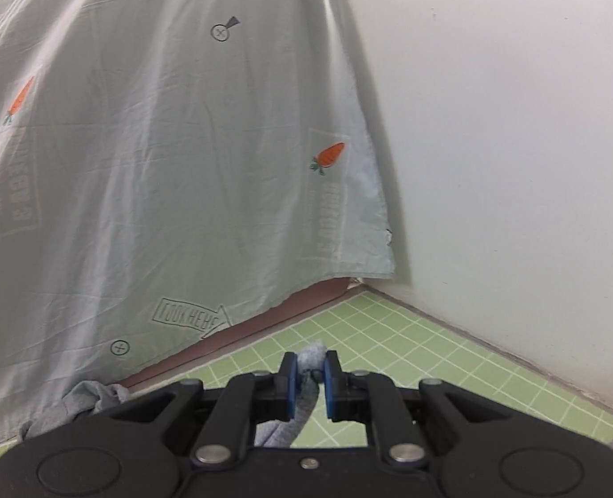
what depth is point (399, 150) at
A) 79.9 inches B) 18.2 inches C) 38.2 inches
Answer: B) 18.2 inches
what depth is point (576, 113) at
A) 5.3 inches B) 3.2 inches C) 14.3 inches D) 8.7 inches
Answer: D) 8.7 inches
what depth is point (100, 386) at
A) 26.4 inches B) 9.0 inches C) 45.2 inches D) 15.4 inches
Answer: D) 15.4 inches
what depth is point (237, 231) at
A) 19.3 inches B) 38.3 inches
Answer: A) 19.3 inches
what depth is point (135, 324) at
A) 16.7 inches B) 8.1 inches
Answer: A) 16.7 inches
